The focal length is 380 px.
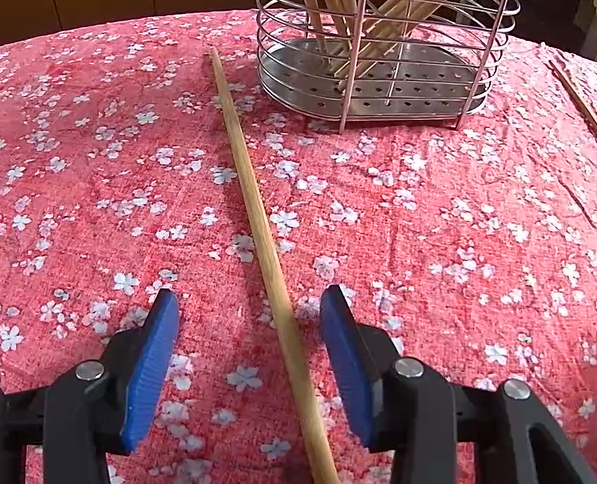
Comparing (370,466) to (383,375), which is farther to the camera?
(370,466)

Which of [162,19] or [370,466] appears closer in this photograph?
[370,466]

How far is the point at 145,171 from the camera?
162 millimetres

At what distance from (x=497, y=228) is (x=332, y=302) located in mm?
100

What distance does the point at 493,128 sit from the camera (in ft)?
0.68

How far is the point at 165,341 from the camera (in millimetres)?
101

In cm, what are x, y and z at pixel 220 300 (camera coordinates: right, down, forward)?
(-2.7, 2.1, 13.1)

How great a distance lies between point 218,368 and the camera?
0.12m

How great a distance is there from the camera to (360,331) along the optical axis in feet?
0.32

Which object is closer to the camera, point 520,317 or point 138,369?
point 138,369

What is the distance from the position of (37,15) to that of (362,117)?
4.760ft

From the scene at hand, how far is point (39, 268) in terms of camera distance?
127 millimetres

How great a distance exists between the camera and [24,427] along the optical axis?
0.06 meters

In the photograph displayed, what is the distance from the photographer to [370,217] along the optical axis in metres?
0.16

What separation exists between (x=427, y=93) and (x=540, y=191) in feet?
0.29

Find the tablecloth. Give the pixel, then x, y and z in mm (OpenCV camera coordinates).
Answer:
(7, 203), at (-140, -15, 142)

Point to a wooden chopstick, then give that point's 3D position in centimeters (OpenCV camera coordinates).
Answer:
(245, 185), at (-2.2, -2.3, 15.4)

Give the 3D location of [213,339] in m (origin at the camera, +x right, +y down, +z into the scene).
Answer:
(-0.028, 0.034, 0.123)

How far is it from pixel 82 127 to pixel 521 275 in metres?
0.23

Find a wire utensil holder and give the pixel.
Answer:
(386, 8)
